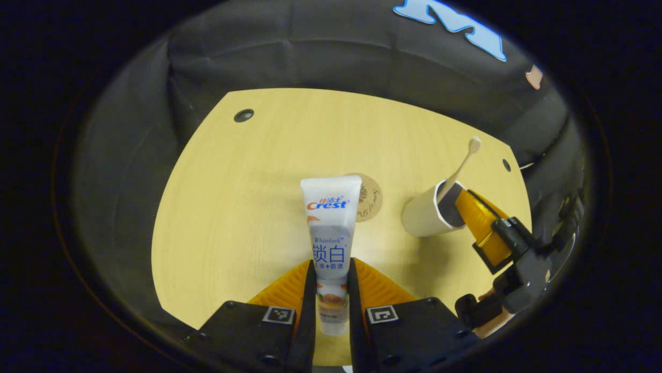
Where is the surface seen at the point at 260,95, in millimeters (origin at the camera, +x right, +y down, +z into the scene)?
(-221, -328, 443)

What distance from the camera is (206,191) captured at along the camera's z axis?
29.8cm

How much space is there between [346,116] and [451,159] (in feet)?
1.035

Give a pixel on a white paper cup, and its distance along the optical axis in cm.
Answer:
[422, 217], 24.0 cm

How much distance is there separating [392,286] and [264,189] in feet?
0.935

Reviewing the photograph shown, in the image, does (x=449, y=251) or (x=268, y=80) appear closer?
(x=449, y=251)

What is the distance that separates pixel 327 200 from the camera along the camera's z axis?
0.373 feet

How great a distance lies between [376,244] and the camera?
285mm

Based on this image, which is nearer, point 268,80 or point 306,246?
point 306,246

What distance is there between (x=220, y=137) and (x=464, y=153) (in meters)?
0.688

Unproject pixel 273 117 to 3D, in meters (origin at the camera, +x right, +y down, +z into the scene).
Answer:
(-0.149, -0.203, 0.393)

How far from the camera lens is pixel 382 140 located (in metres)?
0.384

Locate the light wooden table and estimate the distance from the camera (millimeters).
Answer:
(251, 207), 295 millimeters

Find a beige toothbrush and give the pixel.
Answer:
[460,166]

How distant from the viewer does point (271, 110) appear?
0.406m

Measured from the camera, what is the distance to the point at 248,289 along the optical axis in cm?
22.8

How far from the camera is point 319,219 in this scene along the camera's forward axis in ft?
0.371

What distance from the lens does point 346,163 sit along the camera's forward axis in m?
0.350

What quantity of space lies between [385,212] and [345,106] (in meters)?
0.334

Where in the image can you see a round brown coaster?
(371, 199)
